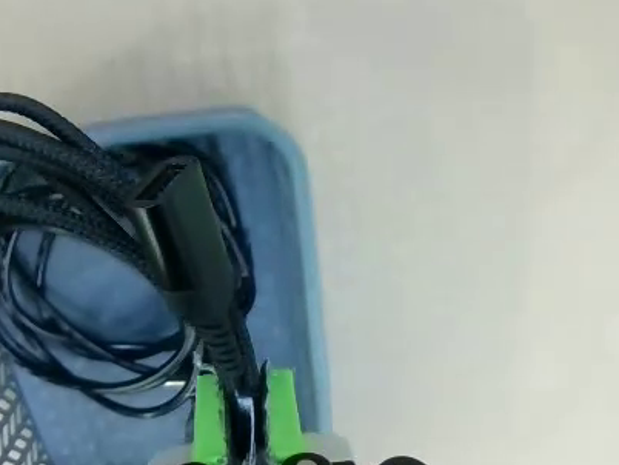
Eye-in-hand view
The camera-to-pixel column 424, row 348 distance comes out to 37.2 cm.
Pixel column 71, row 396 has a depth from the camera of 36.1 cm.
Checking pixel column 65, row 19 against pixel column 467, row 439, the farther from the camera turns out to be pixel column 467, row 439.
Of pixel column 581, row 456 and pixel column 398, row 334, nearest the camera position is pixel column 398, row 334.
